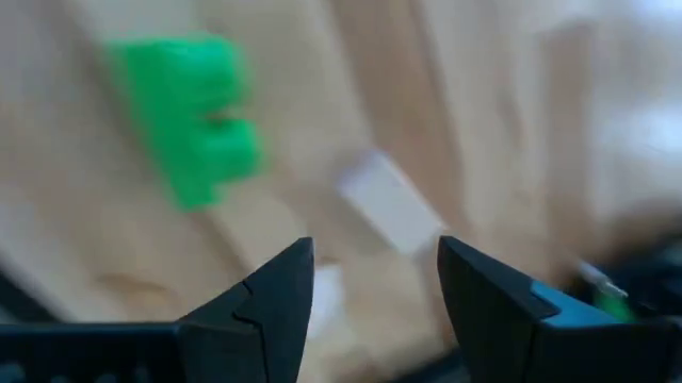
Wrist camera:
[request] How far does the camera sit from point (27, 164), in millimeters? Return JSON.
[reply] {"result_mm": 139}
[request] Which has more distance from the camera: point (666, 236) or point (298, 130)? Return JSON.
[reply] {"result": "point (666, 236)"}
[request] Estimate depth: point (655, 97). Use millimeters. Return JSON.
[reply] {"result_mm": 217}
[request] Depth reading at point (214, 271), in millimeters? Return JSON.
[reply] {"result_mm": 184}
